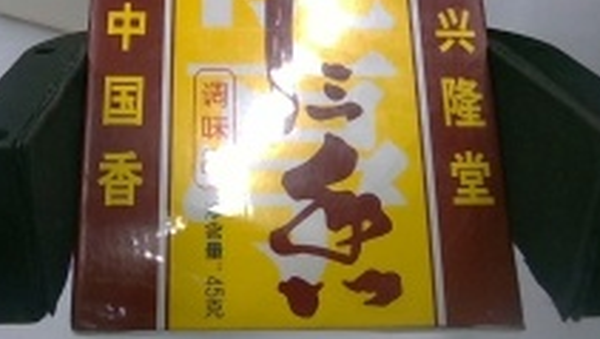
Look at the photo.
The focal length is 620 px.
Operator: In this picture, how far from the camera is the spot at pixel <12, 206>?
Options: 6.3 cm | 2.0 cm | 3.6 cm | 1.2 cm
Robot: 6.3 cm
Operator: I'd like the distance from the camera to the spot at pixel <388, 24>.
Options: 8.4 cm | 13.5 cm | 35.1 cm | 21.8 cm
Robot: 8.4 cm
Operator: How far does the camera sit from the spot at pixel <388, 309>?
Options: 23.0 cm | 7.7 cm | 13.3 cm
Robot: 7.7 cm
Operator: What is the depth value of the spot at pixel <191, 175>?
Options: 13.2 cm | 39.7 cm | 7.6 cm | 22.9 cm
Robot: 7.6 cm
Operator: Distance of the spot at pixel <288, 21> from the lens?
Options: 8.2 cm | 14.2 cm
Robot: 8.2 cm
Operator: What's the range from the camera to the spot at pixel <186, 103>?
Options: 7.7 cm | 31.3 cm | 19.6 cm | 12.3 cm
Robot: 7.7 cm
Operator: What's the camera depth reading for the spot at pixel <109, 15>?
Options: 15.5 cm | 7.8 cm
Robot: 7.8 cm
